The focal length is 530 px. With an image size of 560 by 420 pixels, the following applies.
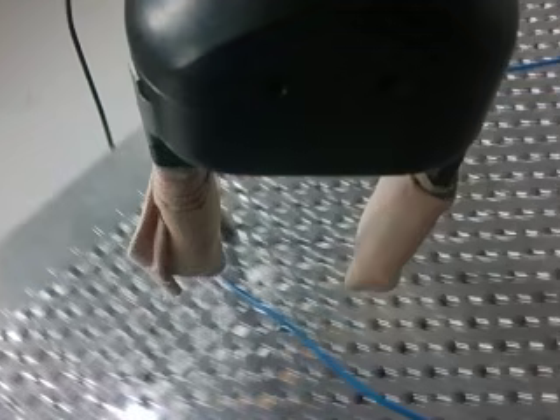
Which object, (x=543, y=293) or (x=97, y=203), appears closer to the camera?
(x=543, y=293)

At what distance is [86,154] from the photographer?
0.443 metres

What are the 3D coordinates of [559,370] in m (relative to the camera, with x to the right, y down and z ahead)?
(0.155, 0.089, 0.300)

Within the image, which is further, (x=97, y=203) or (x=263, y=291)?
(x=97, y=203)

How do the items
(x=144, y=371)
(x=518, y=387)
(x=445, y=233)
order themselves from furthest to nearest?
(x=445, y=233), (x=144, y=371), (x=518, y=387)

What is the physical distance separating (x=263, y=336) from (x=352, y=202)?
0.361ft

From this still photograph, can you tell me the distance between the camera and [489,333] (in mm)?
313

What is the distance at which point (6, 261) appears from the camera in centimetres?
36.9

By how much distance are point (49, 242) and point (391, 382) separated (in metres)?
0.249

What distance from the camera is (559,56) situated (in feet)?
1.339

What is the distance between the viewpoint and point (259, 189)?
376mm

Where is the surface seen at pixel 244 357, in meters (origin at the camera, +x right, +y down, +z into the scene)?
(-0.022, 0.090, 0.320)

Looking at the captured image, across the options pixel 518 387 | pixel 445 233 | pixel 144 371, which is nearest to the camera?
pixel 518 387

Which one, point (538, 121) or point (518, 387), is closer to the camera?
point (518, 387)

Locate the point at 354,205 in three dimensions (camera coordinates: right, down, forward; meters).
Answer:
(0.050, -0.003, 0.363)

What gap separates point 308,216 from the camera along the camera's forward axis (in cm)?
36.2

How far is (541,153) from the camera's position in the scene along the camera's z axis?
0.369 meters

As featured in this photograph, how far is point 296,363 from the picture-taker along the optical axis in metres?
0.315

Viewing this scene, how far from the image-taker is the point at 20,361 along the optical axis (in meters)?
0.333

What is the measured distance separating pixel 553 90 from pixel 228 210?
0.251m

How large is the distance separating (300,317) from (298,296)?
14mm

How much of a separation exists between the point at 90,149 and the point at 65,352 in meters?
0.181
